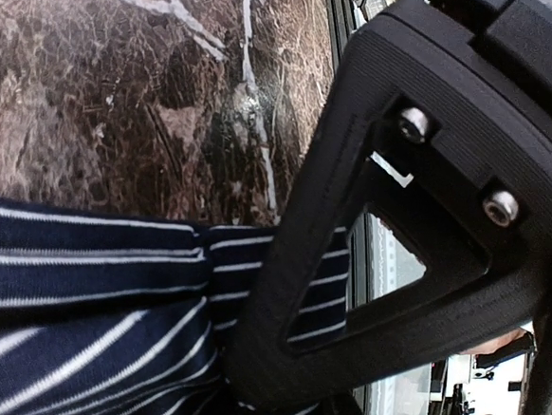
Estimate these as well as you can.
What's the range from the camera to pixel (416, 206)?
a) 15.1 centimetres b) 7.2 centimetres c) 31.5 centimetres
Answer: b) 7.2 centimetres
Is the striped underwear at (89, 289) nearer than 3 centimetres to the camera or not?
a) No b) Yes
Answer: a) No
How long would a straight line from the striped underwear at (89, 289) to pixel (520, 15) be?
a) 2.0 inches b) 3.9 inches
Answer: b) 3.9 inches
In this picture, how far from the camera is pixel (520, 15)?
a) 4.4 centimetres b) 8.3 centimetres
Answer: a) 4.4 centimetres
